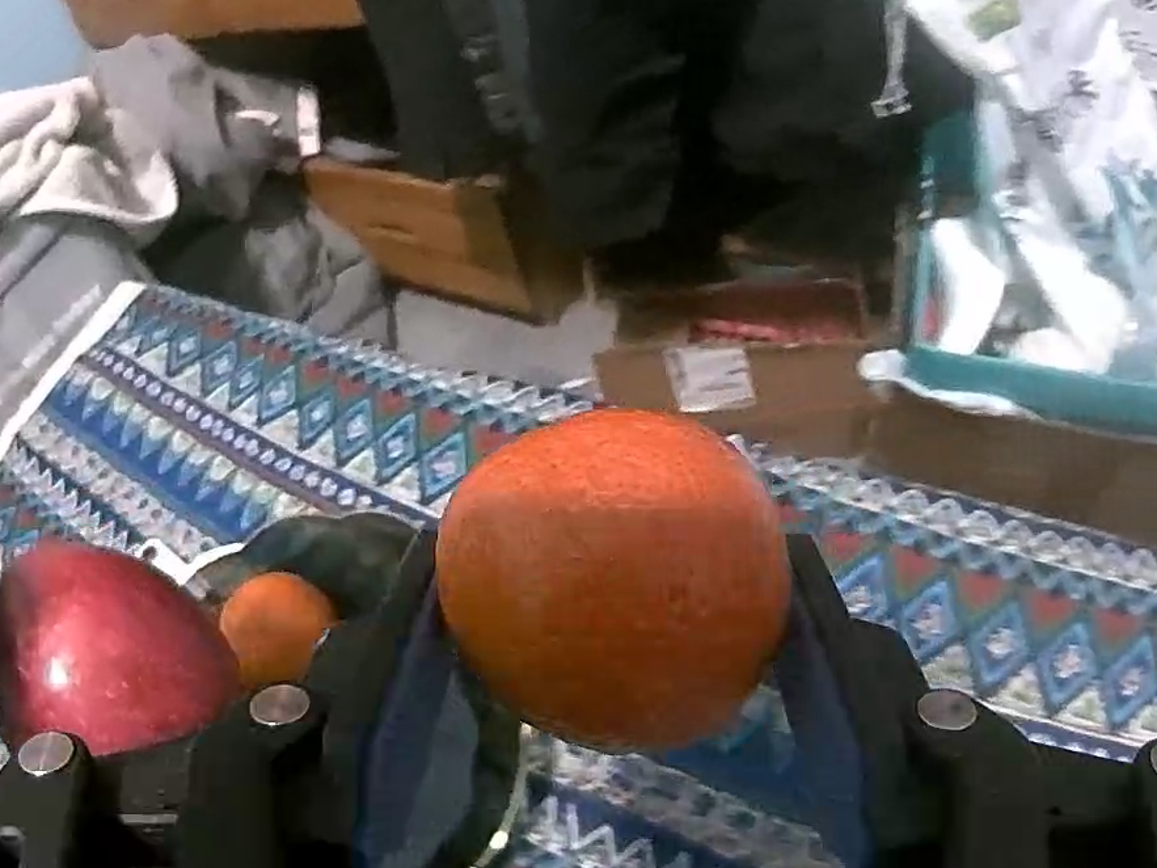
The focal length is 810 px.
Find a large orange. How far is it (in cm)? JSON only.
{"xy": [613, 573], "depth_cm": 8.4}
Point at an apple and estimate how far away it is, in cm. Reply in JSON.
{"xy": [96, 644], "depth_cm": 14.2}
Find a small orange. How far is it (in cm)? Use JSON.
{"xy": [270, 620], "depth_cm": 36.3}
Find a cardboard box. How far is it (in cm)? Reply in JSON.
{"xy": [802, 396], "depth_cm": 74.7}
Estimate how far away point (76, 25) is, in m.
1.002
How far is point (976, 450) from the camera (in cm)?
51.5
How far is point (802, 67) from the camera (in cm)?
57.3
